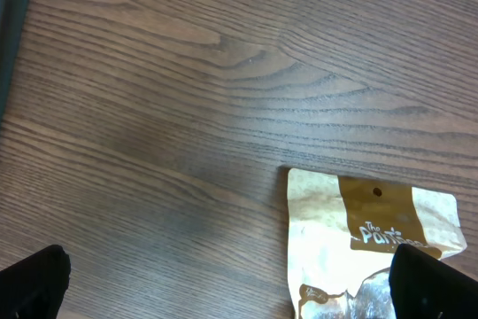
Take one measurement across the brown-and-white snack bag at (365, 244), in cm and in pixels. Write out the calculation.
Real size ≈ 15.1 cm
Edges: (289, 244), (466, 244)
Apparent size = 466 − 289 = 177 px
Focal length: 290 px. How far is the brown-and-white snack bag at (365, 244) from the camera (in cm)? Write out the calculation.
Depth = focal length × real size ÷ apparent size = 290 × 15.1 ÷ 177 = 24.7 cm
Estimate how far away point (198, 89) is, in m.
0.248
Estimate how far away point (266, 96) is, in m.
0.248
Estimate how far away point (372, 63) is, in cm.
24.4
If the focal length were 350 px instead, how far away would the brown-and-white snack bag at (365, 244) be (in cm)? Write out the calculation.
Depth = focal length × real size ÷ apparent size = 350 × 15.1 ÷ 177 = 29.9 cm
